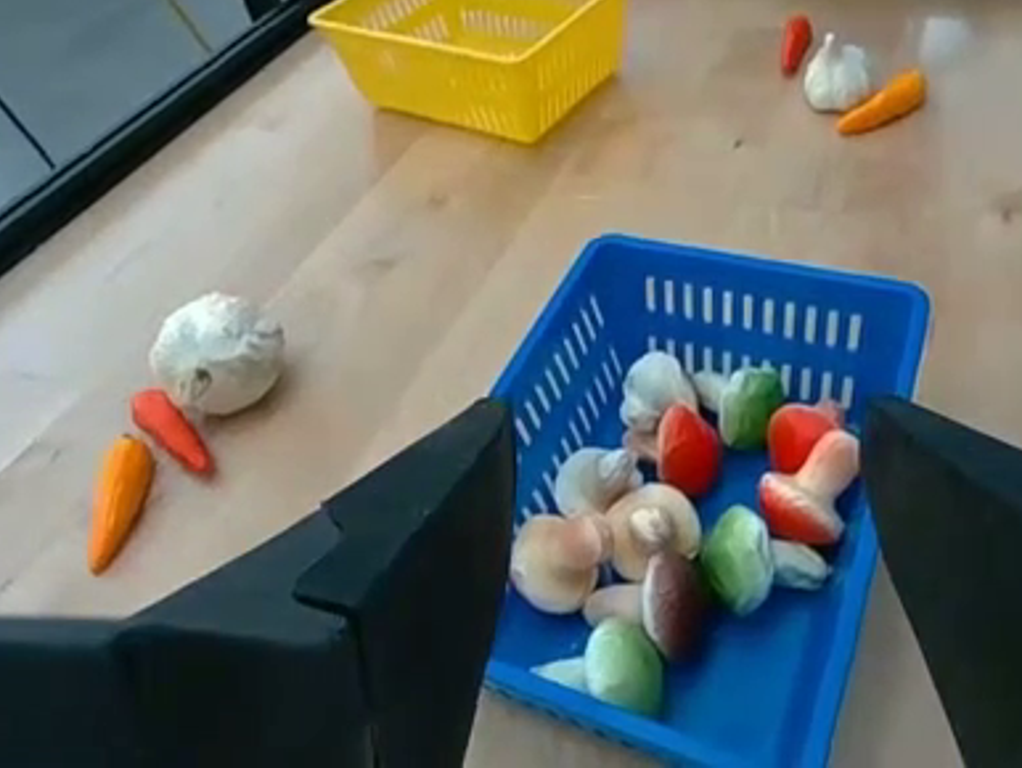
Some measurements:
(1) If the toy mushroom at (x=798, y=499) is pushed straight away from the garlic bulb at (x=215, y=356), which way does the toy mushroom at (x=798, y=499) slide in the image, right or left?
Solution: right
(2) From the camera's viewpoint, would 'go right of the toy mushroom at (x=798, y=499)' be a good hint for finding the garlic bulb at (x=215, y=356)?
Solution: no
(3) If the camera turned away from the blue basket at (x=726, y=308) by mistake, from which edge of the view would the blue basket at (x=726, y=308) leave, right or left?
Solution: right
